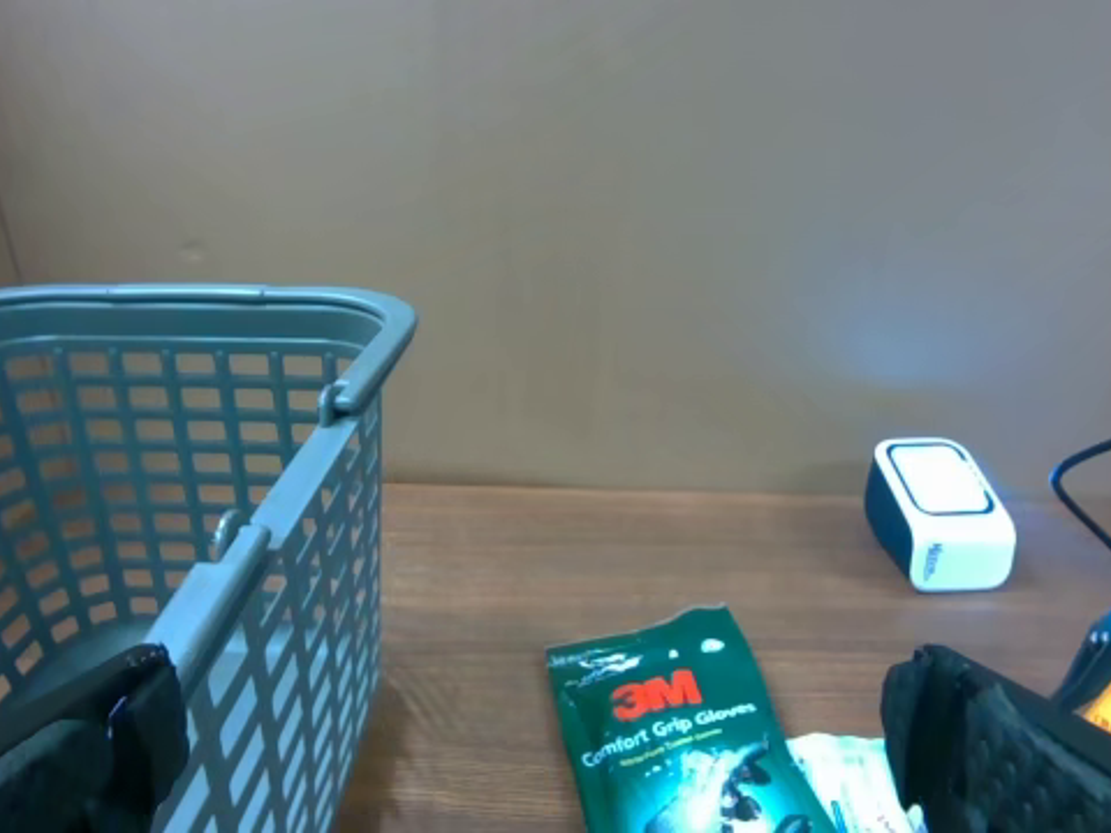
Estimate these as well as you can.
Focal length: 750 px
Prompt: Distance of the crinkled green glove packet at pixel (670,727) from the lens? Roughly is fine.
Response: The depth is 46 centimetres.

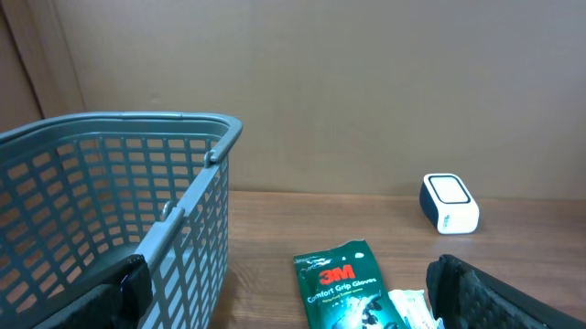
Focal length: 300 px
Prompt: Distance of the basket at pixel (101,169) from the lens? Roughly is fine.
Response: The depth is 50 centimetres.

